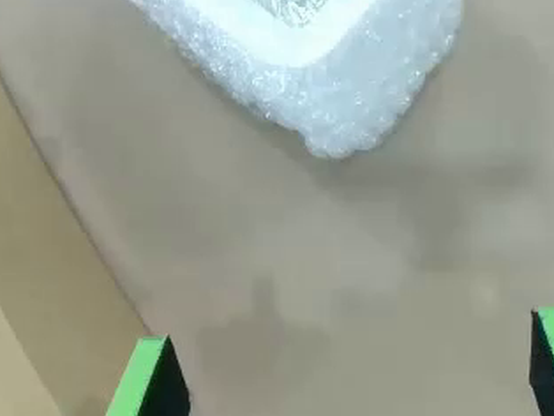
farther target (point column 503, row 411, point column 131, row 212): point column 131, row 212
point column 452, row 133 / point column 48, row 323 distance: 165 mm
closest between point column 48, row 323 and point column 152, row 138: point column 48, row 323
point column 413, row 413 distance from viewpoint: 241 mm
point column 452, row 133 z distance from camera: 239 mm
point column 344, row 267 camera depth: 249 mm
